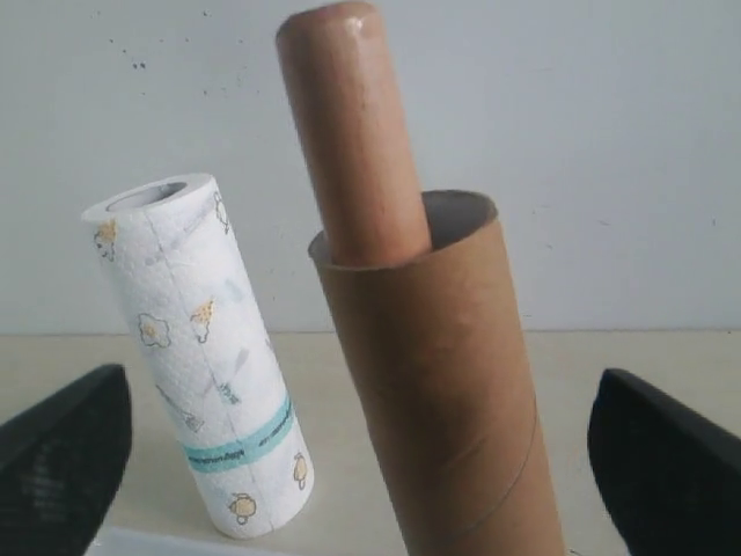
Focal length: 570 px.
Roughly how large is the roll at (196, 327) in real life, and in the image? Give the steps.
True size ≈ 25.7 cm
Edges: (143, 185), (272, 530)
Apparent size = √((272 − 143)² + (530 − 185)²) = 368 px
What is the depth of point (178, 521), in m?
0.437
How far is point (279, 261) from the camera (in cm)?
62.6
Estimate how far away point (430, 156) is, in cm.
50.9
